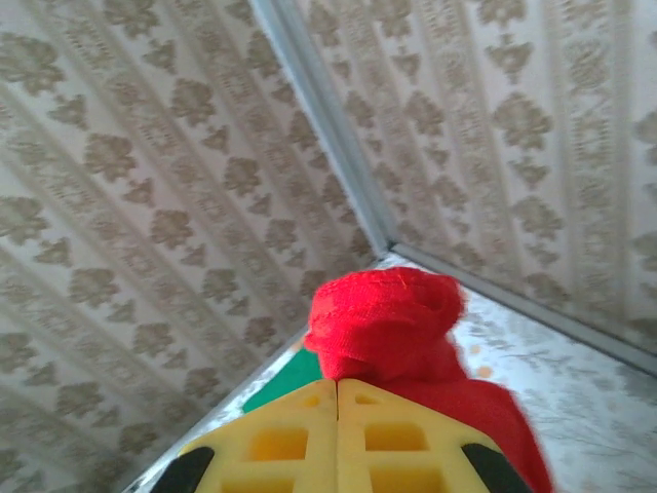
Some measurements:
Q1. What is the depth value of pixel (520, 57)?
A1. 37.2 cm

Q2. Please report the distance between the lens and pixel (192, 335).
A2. 70.7 cm

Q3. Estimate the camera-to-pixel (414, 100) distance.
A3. 52.5 cm

